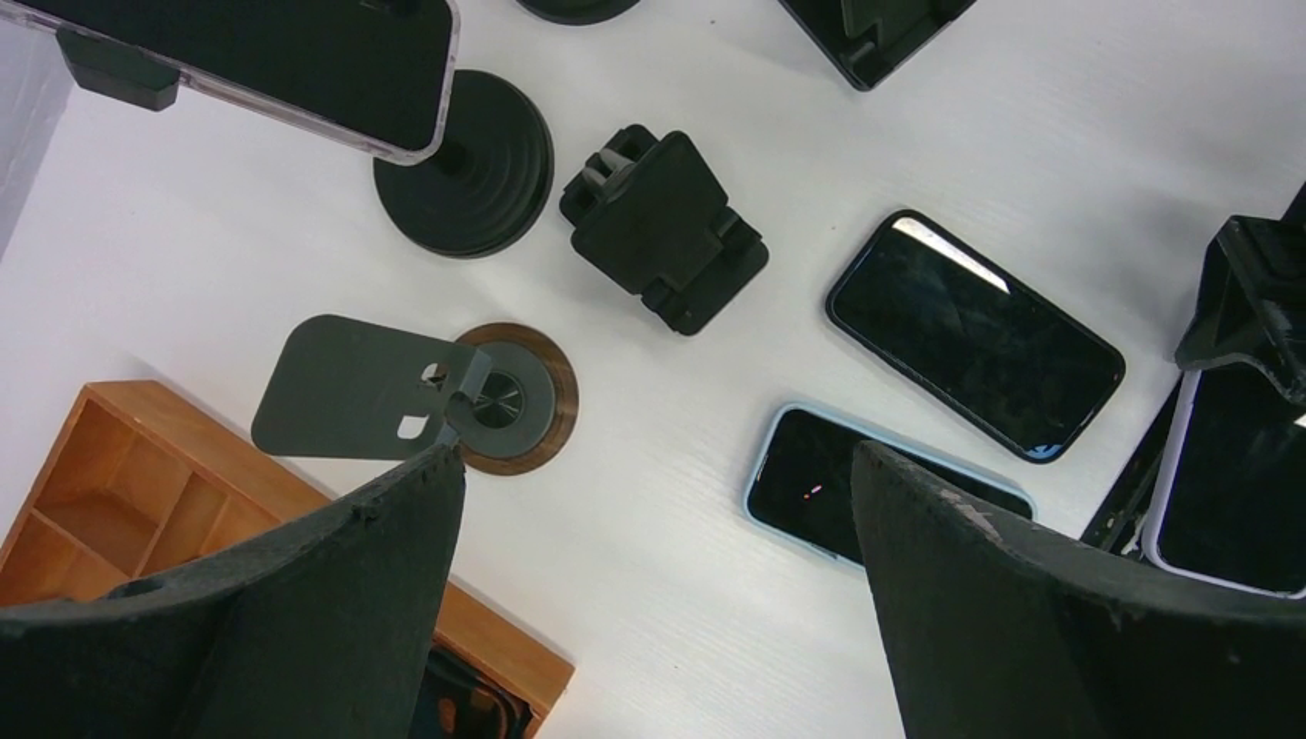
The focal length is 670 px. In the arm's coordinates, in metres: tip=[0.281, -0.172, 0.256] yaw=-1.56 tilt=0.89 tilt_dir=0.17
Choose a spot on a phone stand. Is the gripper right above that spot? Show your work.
Phone stand: at (669, 242)
Where the gripper would land: (738, 398)
Error right in the image ≈ -0.028 m
Error up in the image ≈ 0.079 m
Image right, in the arm's axes = (cos(yaw), sin(yaw)) = (cos(-1.56), sin(-1.56)) = (0.011, -1.000)
Image up, in the arm's axes = (-sin(yaw), cos(yaw)) = (1.000, 0.011)
Move = error right × image right + error up × image up = -0.028 × (0.011, -1.000) + 0.079 × (1.000, 0.011) = (0.079, 0.029) m
Goal = tip + move = (0.281, -0.172) + (0.079, 0.029) = (0.360, -0.143) m
Length of the move = √(0.079² + 0.029²) = 0.084 m
Lined up (within 0.02 m)? 0.084 ≥ 0.02, so no
